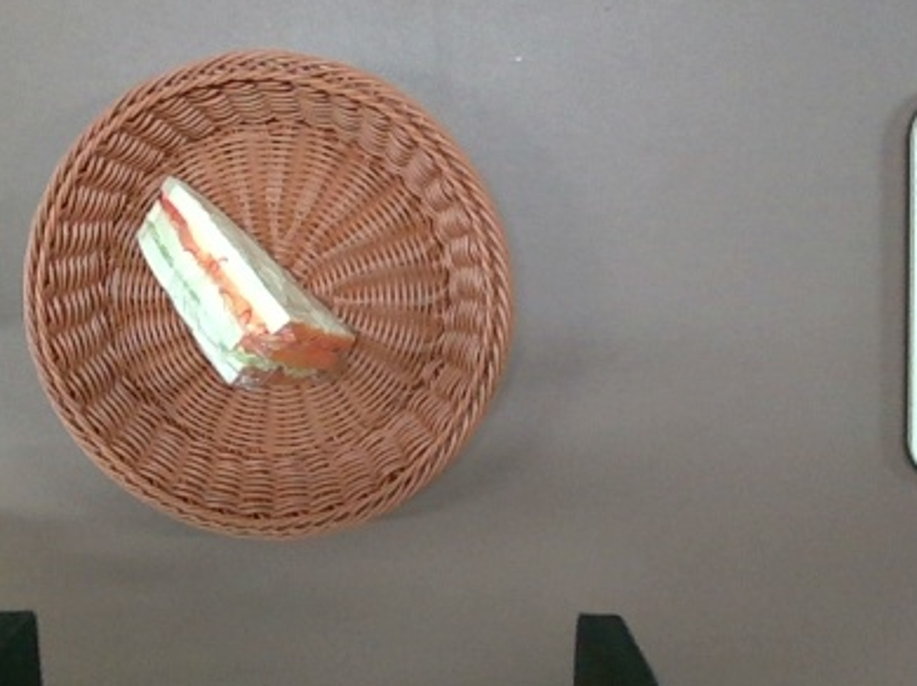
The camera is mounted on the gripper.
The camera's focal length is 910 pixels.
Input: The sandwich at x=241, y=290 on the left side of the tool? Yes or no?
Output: yes
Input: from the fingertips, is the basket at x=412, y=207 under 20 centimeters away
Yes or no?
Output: no
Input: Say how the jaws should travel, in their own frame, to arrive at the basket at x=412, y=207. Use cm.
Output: right by 3.4 / up by 6.3 / forward by 43.0
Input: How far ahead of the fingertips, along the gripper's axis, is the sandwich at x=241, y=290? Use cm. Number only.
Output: 33.6
